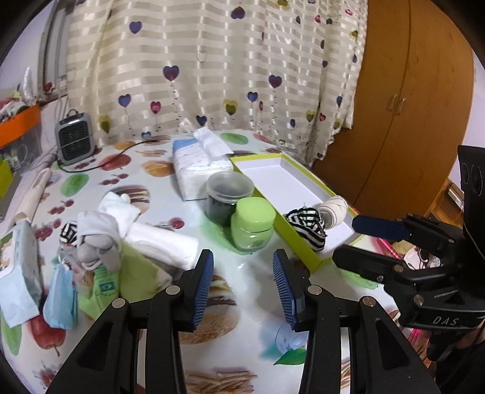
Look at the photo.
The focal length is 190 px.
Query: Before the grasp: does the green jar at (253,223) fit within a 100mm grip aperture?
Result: yes
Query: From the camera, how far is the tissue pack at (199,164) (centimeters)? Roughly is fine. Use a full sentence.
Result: The camera sees the tissue pack at (199,164) at a depth of 29cm.
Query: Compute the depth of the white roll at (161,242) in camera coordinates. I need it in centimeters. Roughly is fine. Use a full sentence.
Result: Relative to the camera, the white roll at (161,242) sits at a depth of 22cm.
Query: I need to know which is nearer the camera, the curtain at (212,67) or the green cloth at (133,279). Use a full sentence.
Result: In this photo, of the curtain at (212,67) and the green cloth at (133,279), the one closer to the camera is the green cloth.
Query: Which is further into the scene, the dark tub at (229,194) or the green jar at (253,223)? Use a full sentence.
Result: Between the green jar at (253,223) and the dark tub at (229,194), the one that lies farther from the camera is the dark tub.
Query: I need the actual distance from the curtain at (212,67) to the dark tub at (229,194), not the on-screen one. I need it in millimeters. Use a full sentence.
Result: Measured point to point, the curtain at (212,67) and the dark tub at (229,194) are 589mm apart.
